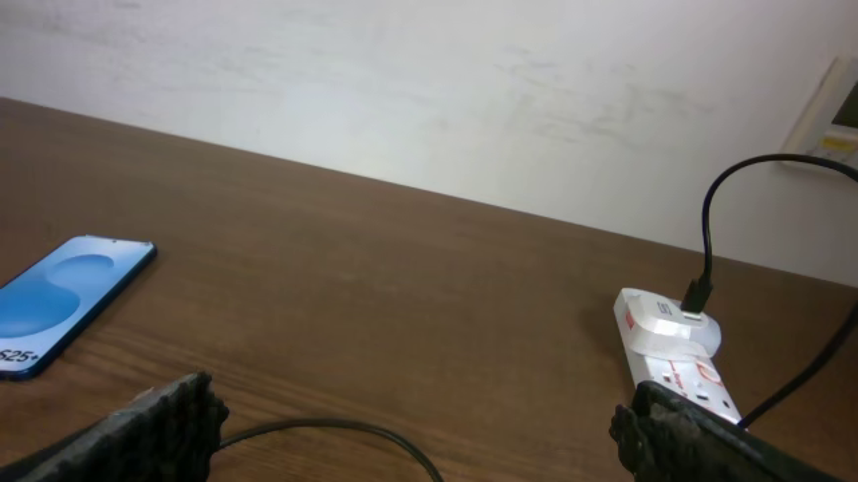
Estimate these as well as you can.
Input: how far is the phone at 58,295 off the gripper centerline, left or right, in m? Return JSON. Positive means right.
Output: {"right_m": -0.279}
Input: How far past the fingertips, in the pointing direction, is the phone at 58,295, in m? Return JSON.
Output: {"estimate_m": 0.205}
